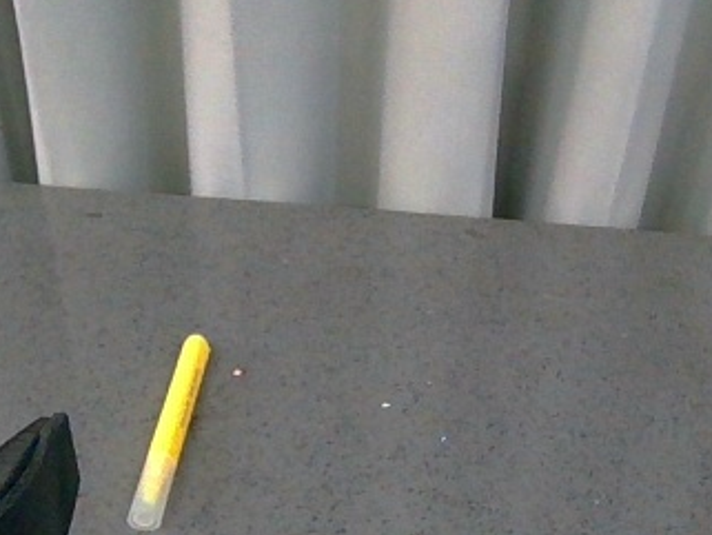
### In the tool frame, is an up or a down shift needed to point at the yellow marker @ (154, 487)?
Move the gripper down.

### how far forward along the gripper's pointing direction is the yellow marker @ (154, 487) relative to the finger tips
231 mm more.

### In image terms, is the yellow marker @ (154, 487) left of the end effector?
yes

